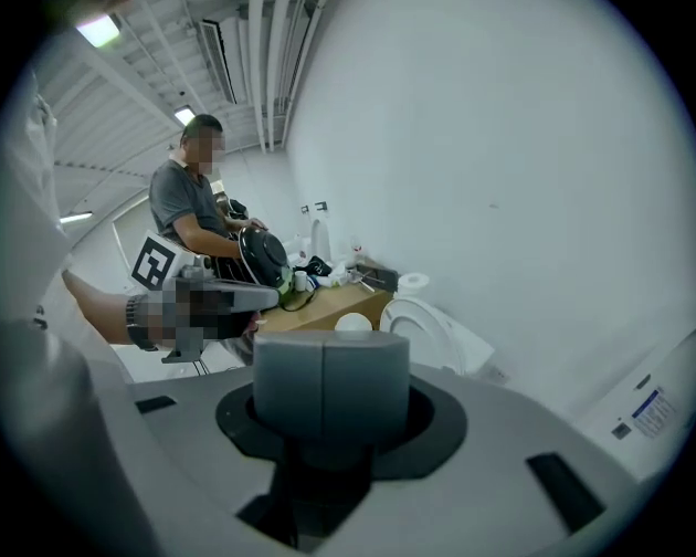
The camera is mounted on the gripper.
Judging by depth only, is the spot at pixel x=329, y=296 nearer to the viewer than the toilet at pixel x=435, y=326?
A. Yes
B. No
B.

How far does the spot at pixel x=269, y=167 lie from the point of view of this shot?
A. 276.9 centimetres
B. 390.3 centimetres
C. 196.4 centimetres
A.

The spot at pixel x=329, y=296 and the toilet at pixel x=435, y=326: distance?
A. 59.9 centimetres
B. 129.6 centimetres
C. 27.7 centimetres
A.

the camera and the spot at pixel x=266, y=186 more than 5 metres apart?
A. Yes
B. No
B.

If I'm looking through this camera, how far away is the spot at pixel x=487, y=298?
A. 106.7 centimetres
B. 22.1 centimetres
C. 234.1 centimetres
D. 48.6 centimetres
D.

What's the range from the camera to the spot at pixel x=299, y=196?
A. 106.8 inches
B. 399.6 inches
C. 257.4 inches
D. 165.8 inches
A.

